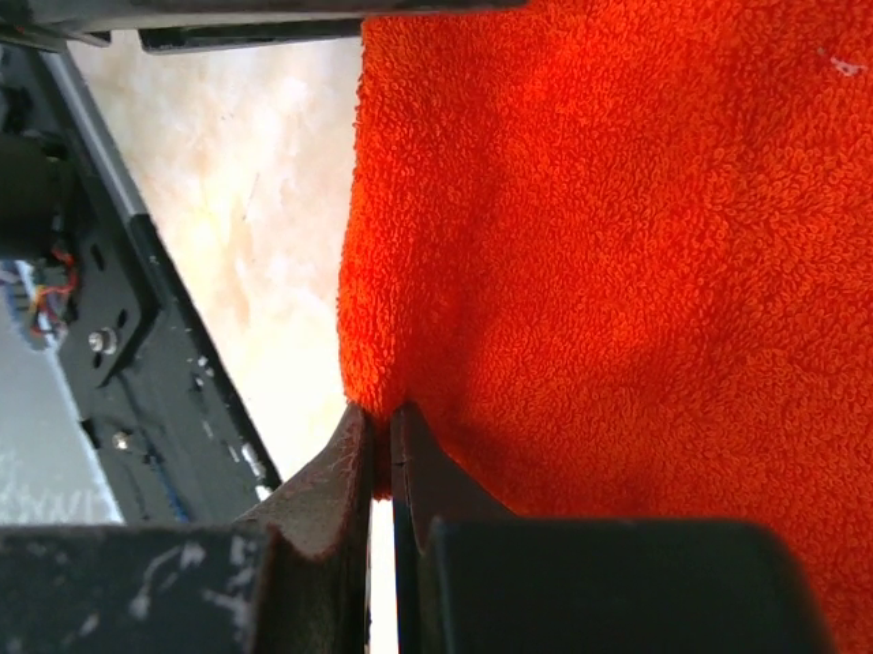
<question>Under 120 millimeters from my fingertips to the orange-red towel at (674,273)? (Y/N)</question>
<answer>Y</answer>
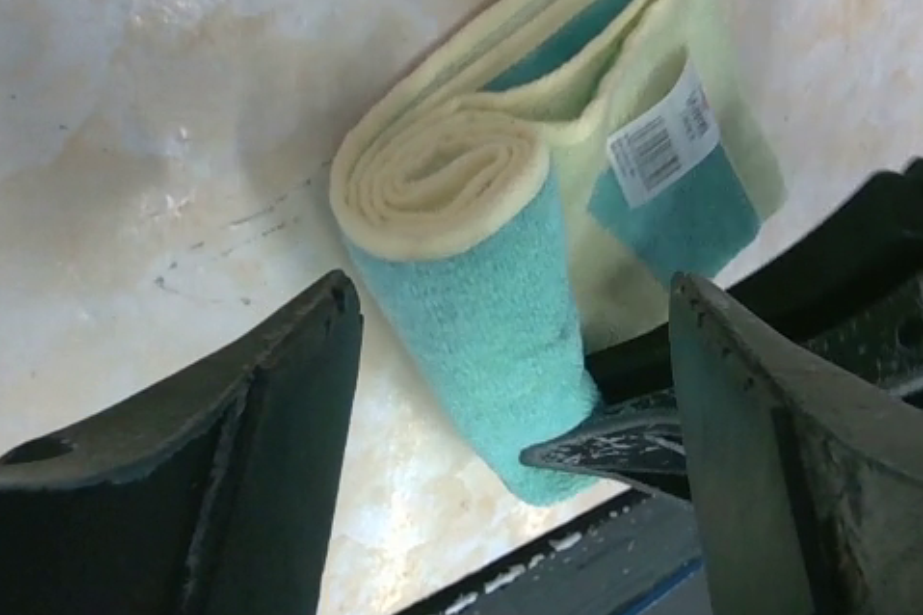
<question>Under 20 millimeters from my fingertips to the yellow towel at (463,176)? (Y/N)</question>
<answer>N</answer>
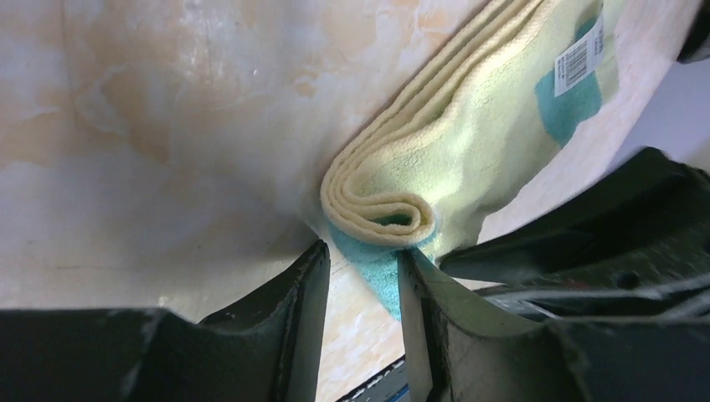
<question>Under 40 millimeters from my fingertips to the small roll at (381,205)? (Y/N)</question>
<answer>Y</answer>
